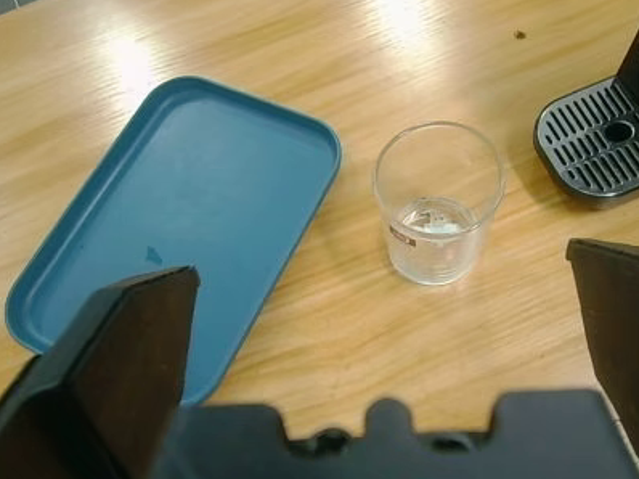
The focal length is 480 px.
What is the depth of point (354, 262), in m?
0.335
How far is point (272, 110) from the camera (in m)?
0.370
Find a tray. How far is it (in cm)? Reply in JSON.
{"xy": [214, 179], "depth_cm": 36.3}
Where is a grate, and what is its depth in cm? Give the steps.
Location: (596, 142)
Edge pixels: (563, 96), (631, 190)
Size in the image = √((631 - 563)² + (190 - 96)²) = 116 px
Physical size ≈ 8.2 cm
Distance from the camera = focal length × physical size / size in the image = 480 × 8.2 / 116 = 33.9 cm
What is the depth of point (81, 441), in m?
0.076
